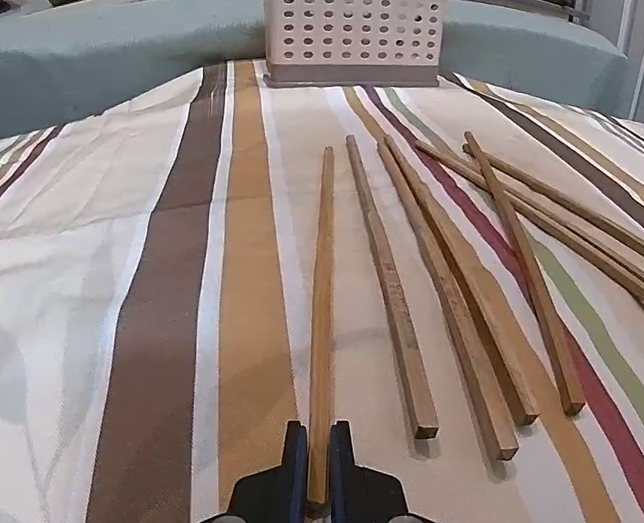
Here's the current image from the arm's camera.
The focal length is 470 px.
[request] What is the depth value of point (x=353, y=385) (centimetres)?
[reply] 14.8 cm
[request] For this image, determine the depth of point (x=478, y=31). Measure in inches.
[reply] 22.8 in
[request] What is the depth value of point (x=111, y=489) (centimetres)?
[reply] 11.2 cm
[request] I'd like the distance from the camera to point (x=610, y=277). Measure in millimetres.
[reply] 203 mm
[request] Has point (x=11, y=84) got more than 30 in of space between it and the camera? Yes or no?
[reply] no
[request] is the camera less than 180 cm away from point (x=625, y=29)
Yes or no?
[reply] yes
